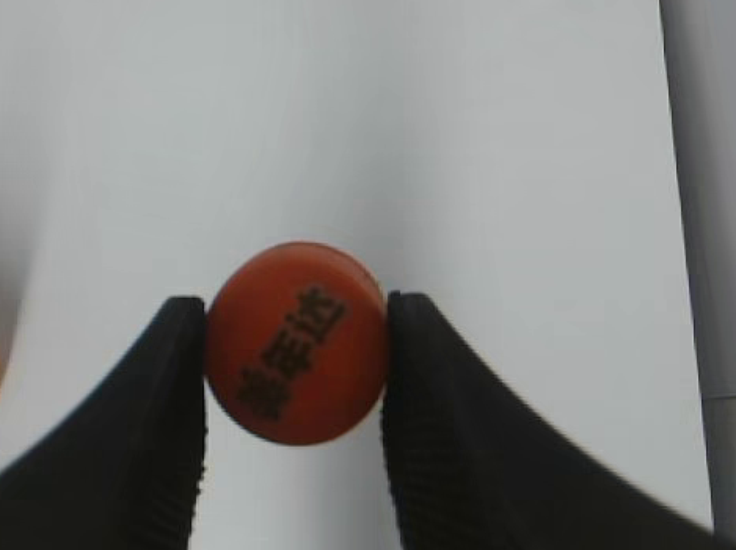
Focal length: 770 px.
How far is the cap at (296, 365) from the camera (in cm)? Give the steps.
Real span ≈ 3.1 cm
Edge pixels: (296, 242), (296, 445)
Apparent span = 445 − 242 = 203 px
Depth = focal length × real span / apparent span = 770 × 3.1 / 203 = 11.8 cm
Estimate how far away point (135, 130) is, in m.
0.526
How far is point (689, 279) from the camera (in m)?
0.574
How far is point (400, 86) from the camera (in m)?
0.550
